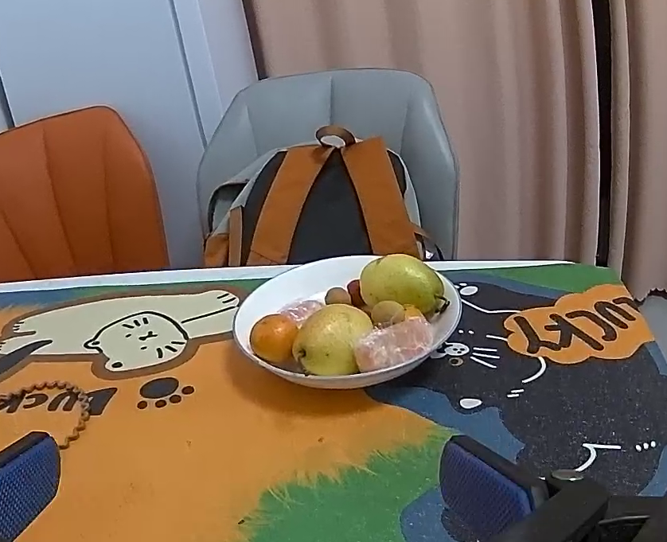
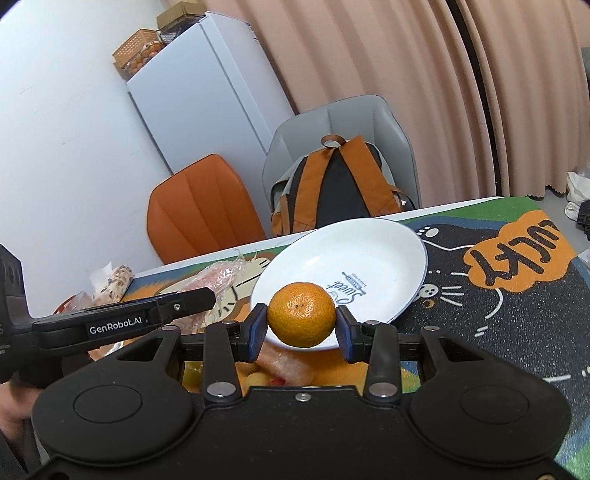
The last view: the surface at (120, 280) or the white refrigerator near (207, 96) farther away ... The white refrigerator near (207, 96).
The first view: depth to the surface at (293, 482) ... 0.40 metres.
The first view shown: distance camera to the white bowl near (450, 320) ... 0.50 metres.
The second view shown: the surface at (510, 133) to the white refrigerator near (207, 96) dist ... 1.46 metres.
